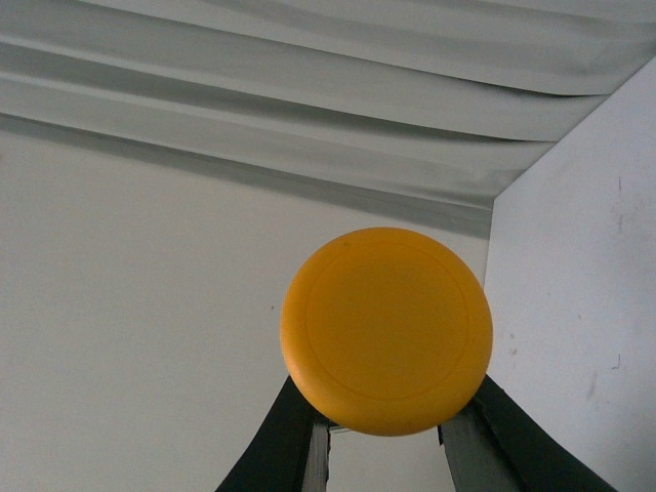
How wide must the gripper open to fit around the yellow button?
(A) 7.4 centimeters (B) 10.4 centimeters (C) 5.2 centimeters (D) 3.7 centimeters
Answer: D
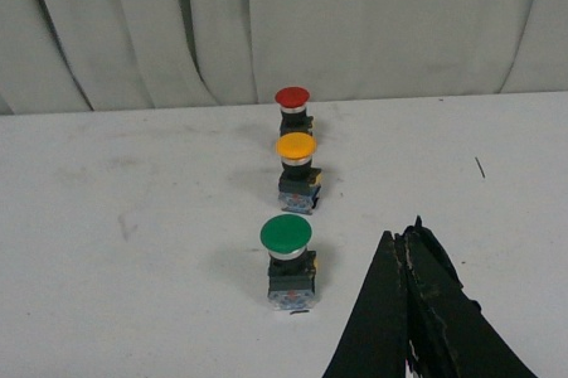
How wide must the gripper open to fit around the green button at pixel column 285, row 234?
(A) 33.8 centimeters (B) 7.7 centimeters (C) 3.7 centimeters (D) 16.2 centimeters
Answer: C
